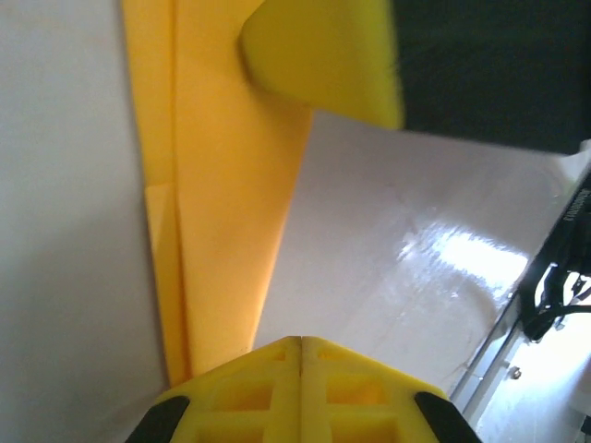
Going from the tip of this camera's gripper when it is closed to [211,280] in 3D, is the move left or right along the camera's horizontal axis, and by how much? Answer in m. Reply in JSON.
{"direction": "left", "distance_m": 0.023}

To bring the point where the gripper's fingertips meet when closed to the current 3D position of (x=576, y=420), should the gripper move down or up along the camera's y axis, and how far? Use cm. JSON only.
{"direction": "down", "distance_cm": 26.9}

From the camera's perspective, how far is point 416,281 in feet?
0.534

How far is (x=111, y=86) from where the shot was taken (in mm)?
71

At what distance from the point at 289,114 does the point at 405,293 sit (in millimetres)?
99

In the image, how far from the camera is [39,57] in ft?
0.208

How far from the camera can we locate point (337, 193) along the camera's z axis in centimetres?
11.8

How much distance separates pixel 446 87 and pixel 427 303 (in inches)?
5.21

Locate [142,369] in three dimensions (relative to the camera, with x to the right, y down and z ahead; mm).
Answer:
(-37, 36, 88)

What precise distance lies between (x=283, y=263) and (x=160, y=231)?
0.040 m

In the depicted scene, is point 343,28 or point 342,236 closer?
point 343,28

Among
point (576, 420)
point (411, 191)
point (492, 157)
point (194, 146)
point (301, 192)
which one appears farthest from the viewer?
point (576, 420)

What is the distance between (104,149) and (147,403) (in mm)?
63

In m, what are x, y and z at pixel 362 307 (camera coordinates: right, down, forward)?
(0.026, 0.034, 0.140)

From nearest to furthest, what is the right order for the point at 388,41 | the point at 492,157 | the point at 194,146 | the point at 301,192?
the point at 388,41
the point at 194,146
the point at 301,192
the point at 492,157

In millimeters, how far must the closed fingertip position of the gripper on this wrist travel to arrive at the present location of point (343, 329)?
45

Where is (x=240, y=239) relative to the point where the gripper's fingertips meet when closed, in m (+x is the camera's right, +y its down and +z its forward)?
(-0.016, -0.030, 0.003)

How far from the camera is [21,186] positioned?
6.5cm

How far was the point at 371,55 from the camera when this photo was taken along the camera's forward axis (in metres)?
0.062

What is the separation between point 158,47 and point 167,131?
17 mm

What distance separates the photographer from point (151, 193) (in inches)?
3.11

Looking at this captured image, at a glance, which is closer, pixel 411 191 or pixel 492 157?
pixel 411 191

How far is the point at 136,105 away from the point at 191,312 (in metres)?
0.050

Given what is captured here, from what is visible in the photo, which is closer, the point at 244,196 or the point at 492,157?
the point at 244,196

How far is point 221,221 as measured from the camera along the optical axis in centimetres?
9.2

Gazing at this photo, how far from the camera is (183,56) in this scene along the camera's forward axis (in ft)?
0.254

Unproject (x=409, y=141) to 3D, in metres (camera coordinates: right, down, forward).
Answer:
(0.043, -0.030, 0.138)
